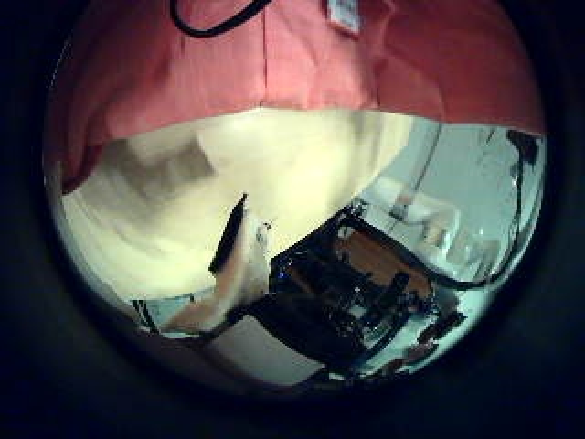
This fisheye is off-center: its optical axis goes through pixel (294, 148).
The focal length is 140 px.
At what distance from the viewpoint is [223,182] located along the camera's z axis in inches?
3.74

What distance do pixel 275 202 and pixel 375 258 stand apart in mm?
1677

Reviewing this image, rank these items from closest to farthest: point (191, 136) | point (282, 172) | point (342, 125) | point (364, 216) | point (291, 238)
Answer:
point (191, 136)
point (282, 172)
point (342, 125)
point (291, 238)
point (364, 216)

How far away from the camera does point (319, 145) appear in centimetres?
14.7

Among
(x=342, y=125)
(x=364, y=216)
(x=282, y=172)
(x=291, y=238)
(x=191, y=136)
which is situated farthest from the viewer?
(x=364, y=216)

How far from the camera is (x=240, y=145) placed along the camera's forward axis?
3.72 inches

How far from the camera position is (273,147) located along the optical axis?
11.2cm

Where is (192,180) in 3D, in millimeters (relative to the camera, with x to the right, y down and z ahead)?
(-69, 22, 80)

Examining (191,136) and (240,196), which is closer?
(191,136)

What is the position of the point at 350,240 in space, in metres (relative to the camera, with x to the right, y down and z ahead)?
(0.628, 1.049, 1.320)

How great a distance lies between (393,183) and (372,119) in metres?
0.238

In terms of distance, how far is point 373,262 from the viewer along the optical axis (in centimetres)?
102.9

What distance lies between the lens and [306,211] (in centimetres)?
17.9

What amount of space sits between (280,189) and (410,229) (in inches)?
65.10

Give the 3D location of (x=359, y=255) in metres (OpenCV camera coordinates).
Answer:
(0.690, 1.146, 1.152)

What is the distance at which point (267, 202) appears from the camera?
12.9 centimetres

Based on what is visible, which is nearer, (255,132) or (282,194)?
(255,132)

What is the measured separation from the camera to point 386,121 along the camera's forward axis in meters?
0.261

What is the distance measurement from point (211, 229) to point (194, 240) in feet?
0.070

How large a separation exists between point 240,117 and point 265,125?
20 mm

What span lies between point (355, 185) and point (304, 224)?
0.442 feet

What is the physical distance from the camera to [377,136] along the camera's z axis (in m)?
0.248

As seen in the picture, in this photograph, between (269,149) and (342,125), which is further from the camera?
(342,125)
